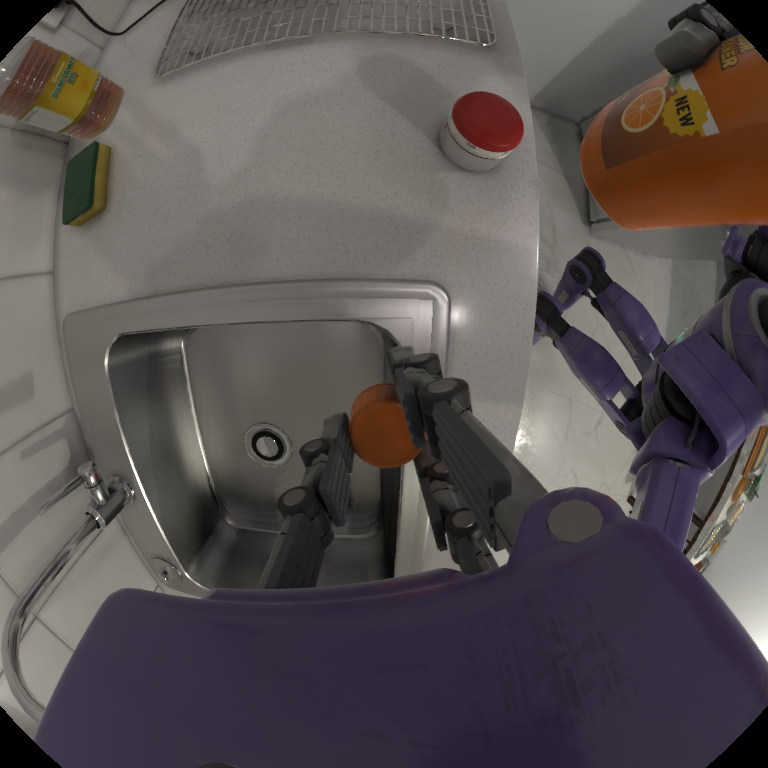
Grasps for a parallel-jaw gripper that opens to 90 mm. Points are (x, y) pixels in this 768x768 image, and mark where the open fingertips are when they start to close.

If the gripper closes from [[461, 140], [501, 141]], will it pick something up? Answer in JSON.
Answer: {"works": false, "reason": "too_narrow"}

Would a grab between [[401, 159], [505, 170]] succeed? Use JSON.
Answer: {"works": false, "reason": "slips"}

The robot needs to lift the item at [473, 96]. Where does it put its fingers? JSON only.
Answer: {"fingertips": [[438, 107], [518, 160]]}

